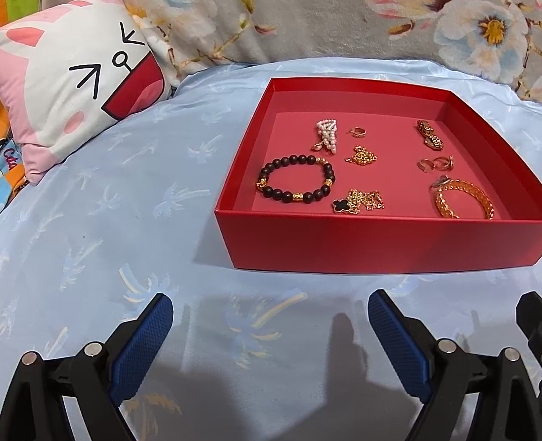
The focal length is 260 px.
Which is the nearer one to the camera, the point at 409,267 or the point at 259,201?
the point at 409,267

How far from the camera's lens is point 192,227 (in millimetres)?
191

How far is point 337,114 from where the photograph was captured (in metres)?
0.30

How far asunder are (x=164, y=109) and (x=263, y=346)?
0.39 meters

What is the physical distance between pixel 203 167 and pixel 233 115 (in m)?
0.13

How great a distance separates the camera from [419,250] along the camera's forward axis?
12.7 centimetres

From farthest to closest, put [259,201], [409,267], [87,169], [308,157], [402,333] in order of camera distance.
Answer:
1. [87,169]
2. [308,157]
3. [259,201]
4. [409,267]
5. [402,333]

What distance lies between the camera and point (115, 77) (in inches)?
14.02

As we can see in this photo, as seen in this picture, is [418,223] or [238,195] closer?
[418,223]

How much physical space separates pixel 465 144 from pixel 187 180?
0.31 m

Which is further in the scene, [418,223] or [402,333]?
[418,223]

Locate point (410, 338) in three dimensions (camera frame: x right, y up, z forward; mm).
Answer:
(48, -40, 74)

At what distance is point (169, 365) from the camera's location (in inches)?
4.66

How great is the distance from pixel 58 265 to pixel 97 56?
37.5cm

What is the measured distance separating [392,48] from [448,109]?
0.697ft

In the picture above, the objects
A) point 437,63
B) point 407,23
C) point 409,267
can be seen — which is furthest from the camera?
point 437,63

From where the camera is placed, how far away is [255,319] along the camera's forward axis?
0.14 metres

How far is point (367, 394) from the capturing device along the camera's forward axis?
0.329 feet

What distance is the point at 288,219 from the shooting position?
0.12 metres

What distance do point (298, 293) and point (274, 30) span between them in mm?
475

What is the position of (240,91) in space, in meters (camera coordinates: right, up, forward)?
(-0.047, 0.197, 0.365)

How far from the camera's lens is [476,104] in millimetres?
291

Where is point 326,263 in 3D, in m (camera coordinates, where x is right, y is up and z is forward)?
(0.031, -0.024, 0.144)
